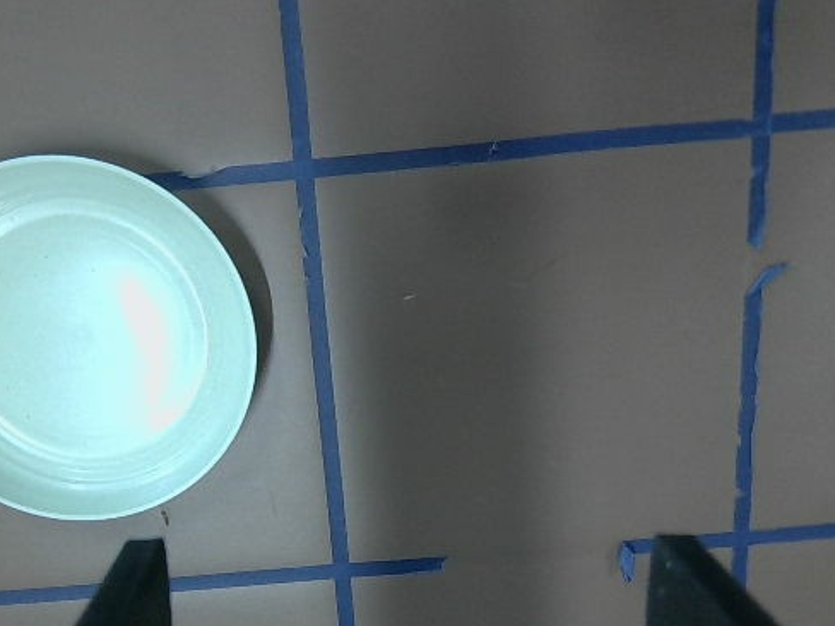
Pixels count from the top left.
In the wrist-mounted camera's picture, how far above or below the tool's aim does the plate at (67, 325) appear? It's 0.2 centimeters up.
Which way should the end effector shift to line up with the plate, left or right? The answer is left.
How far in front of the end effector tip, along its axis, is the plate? Approximately 27.8 centimeters.
